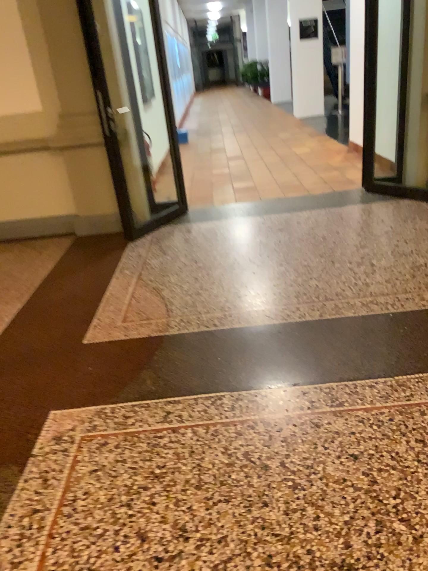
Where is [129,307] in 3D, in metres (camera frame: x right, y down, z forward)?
(-0.51, 0.17, 2.87)

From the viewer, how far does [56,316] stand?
113 inches

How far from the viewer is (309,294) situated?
2.77 meters

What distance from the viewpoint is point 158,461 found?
1718 millimetres

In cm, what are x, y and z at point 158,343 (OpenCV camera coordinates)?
(-28, 33, 245)

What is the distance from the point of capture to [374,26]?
4.12 metres

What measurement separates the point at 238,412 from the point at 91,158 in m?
3.03

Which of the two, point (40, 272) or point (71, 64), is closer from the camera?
point (40, 272)

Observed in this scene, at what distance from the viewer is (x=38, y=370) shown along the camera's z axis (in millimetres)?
2354

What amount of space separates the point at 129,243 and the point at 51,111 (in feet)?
4.48

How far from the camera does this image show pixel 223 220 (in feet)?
13.8

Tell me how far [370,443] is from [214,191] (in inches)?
145

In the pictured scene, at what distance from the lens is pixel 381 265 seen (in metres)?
3.03

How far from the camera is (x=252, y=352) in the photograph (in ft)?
7.50

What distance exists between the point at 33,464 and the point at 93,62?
3.30m

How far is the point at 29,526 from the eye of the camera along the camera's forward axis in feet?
5.02

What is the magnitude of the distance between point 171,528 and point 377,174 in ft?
13.3

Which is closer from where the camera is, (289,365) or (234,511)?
(234,511)

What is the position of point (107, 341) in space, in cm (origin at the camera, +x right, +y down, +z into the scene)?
(-57, 33, 254)

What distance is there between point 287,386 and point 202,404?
371 mm

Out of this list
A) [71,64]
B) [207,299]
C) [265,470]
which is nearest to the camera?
[265,470]

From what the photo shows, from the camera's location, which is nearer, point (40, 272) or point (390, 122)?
point (40, 272)

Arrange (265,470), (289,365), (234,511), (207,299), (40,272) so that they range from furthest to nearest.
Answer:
(40,272)
(207,299)
(289,365)
(265,470)
(234,511)
